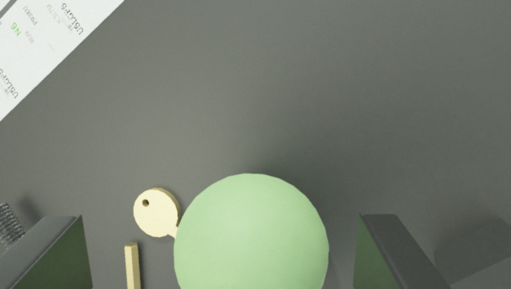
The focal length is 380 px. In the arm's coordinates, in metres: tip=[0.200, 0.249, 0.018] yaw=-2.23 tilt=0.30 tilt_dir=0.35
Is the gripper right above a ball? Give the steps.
Ball: pixel (250, 237)
Where the gripper would land: (238, 230)
Gap right in the picture ≈ 0.004 m
Gap up in the picture ≈ -0.002 m
Picture right, in the arm's axes = (cos(yaw), sin(yaw)) = (cos(-2.23), sin(-2.23)) = (-0.612, -0.790)
Picture up, in the arm's axes = (-sin(yaw), cos(yaw)) = (0.790, -0.612)
Move = gap right × picture right + gap up × picture up = 0.004 × (-0.612, -0.790) + (-0.002) × (0.790, -0.612) = (-0.004, -0.002) m
Goal = tip + move = (0.200, 0.249) + (-0.004, -0.002) = (0.196, 0.247) m
Length of the move = √((-0.004)² + (-0.002)²) = 0.004 m
Lined up (within 0.02 m)? 0.004 < 0.02, so yes
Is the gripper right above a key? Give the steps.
Key: pixel (157, 212)
Where the gripper would land: (238, 230)
Gap right in the picture ≈ -0.055 m
Gap up in the picture ≈ -0.014 m, ignoring height (the point only appears above the landing spot because of the viewpoint)
Picture right, in the arm's axes = (cos(yaw), sin(yaw)) = (cos(-2.23), sin(-2.23)) = (-0.612, -0.790)
Picture up, in the arm's axes = (-sin(yaw), cos(yaw)) = (0.790, -0.612)
Move = gap right × picture right + gap up × picture up = -0.055 × (-0.612, -0.790) + (-0.014) × (0.790, -0.612) = (0.023, 0.052) m
Goal = tip + move = (0.200, 0.249) + (0.023, 0.052) = (0.223, 0.301) m
Length of the move = √(0.023² + 0.052²) = 0.057 m
Lined up (within 0.02 m)? 0.057 ≥ 0.02, so no
